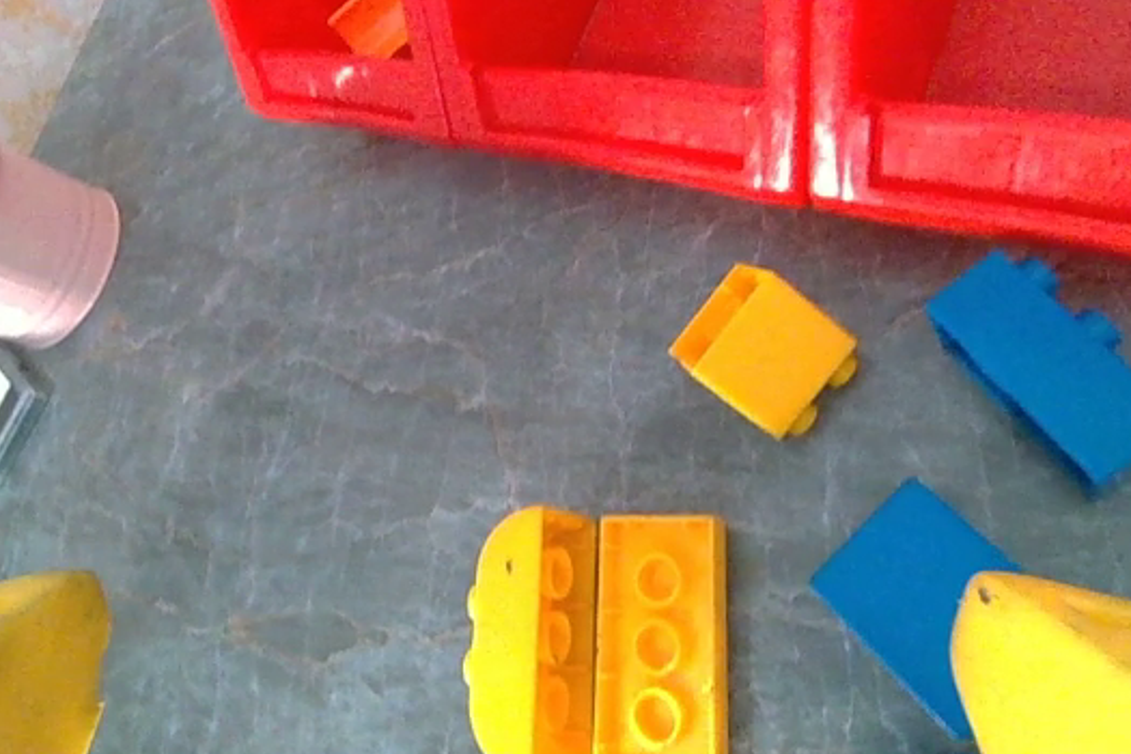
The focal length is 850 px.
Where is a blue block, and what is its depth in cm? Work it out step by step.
Location: (897, 578)
Opposite edges: (883, 663), (996, 550)
Span in the image = sqrt((996 - 883)^2 + (663 - 550)^2) = 160 px
True span ≈ 3.1 cm
Distance = focal length * true span / span in the image = 850 * 3.1 / 160 = 16.5 cm
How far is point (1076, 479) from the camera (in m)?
0.184
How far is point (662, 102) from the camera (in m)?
0.225
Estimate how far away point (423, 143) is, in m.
0.333
